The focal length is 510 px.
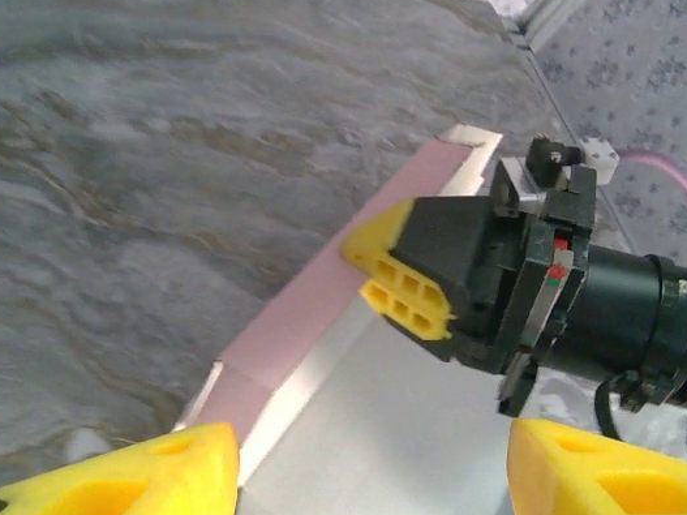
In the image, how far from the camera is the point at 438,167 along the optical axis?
286mm

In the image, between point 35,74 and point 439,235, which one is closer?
point 439,235

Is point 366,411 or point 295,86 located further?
point 295,86

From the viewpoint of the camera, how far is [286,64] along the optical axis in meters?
0.485

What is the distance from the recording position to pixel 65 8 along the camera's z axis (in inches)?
16.13

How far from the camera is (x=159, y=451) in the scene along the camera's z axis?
7.9 cm

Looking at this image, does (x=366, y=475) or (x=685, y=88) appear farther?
(x=685, y=88)

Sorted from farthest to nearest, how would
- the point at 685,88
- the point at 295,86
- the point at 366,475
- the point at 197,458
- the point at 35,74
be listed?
the point at 685,88, the point at 295,86, the point at 35,74, the point at 366,475, the point at 197,458

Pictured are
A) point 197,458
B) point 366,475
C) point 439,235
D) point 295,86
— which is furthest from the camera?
point 295,86

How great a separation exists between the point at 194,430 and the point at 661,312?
0.176 metres

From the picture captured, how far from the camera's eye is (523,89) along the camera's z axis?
64.2 centimetres

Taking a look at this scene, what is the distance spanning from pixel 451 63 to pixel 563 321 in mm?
488

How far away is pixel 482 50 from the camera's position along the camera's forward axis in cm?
64.2

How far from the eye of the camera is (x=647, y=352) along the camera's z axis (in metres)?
0.187

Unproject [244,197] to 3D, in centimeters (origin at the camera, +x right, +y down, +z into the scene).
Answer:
(-7.7, -4.7, 40.4)

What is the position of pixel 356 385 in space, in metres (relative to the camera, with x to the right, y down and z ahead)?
(0.010, 0.093, 0.375)

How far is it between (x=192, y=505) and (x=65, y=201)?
326 millimetres

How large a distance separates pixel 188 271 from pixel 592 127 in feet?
2.024

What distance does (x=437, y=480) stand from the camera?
0.369 metres

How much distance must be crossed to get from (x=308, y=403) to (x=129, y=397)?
0.373 feet

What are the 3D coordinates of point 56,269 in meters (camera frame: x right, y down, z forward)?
(-0.179, 0.007, 0.325)

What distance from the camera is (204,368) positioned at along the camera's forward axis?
1.103ft

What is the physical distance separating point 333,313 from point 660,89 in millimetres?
623
